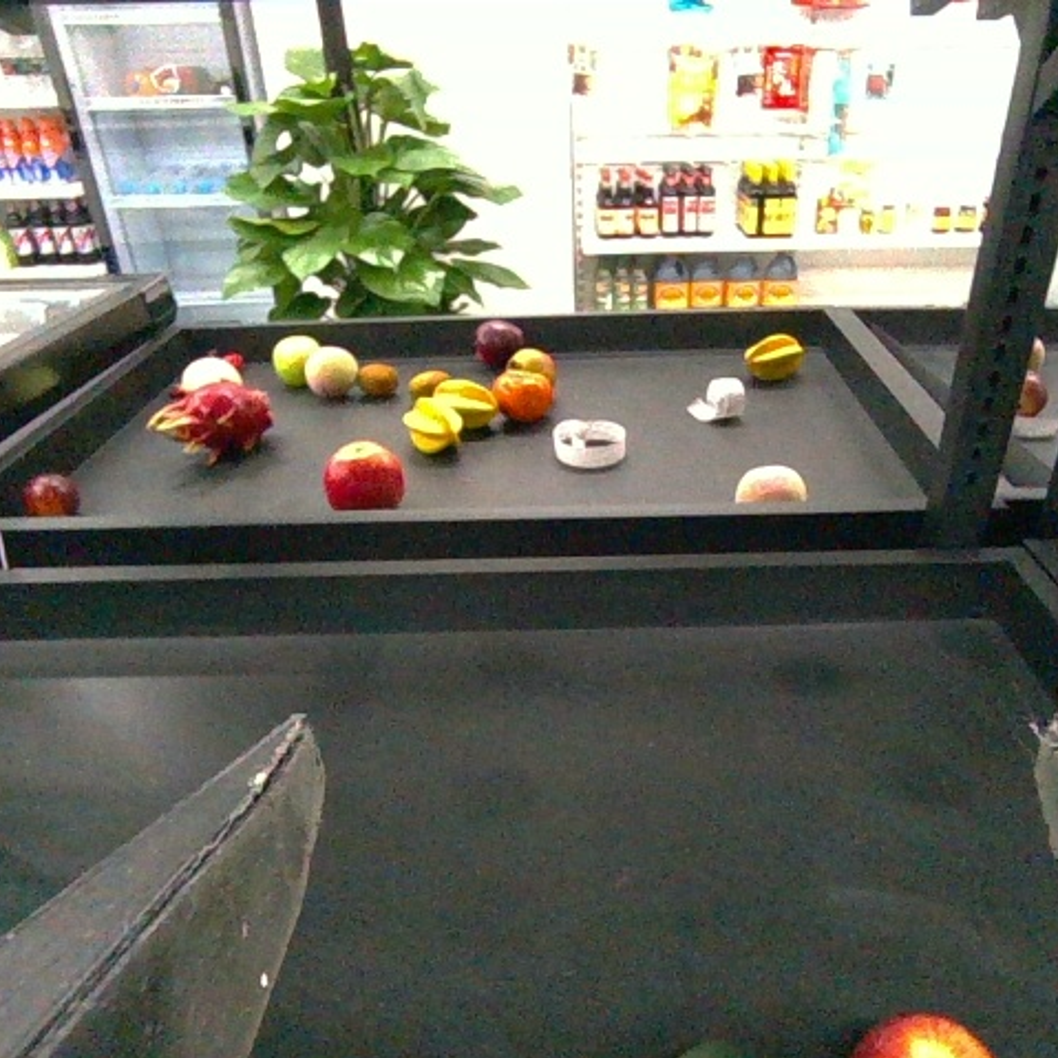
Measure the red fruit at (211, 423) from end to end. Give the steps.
True size ≈ 13.4 cm
Endpoints: (173, 436), (267, 405)
Size in the image = √((267 - 173)² + (436 - 405)²) = 99 px
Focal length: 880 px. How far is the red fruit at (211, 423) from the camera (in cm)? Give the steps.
Depth = focal length · true size / size in the image = 880 · 13.4 / 99 = 119.1 cm
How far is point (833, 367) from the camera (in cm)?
154.1
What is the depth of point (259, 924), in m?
0.086
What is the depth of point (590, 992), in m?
0.546
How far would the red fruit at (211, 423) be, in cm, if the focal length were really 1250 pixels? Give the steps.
Depth = focal length · true size / size in the image = 1250 · 13.4 / 99 = 169.2 cm
